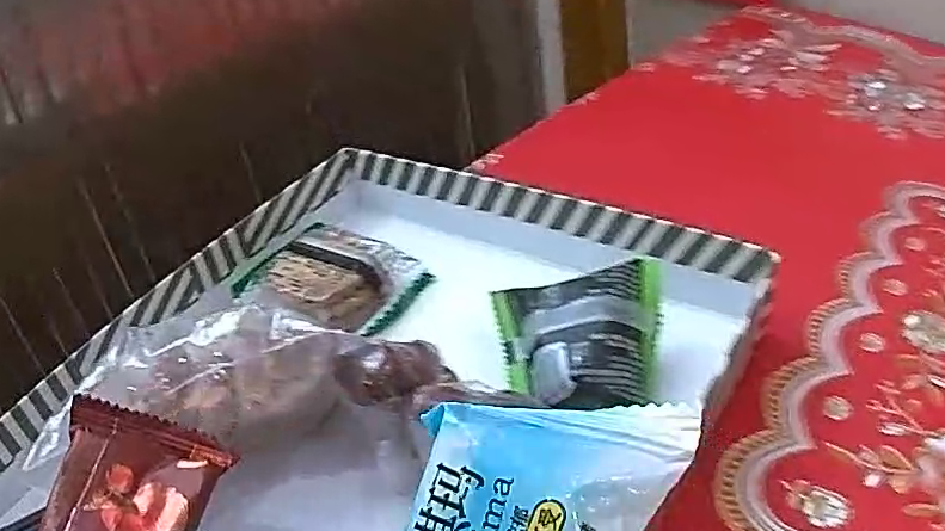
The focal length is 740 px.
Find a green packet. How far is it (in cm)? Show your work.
Pixel: (581, 341)
Opposite edges: (506, 358), (659, 327)
Span in pixels = √((659 - 506)² + (358 - 327)²) = 156 px
Actual span ≈ 5.6 cm
Distance from the camera = focal length · actual span / span in pixels = 740 · 5.6 / 156 = 26.6 cm
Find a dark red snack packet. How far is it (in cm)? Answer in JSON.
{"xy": [136, 476], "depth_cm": 17.4}
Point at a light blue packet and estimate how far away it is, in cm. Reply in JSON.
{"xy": [534, 504], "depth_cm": 10.8}
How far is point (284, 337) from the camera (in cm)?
22.0
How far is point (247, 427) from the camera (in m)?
0.228
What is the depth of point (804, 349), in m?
0.275
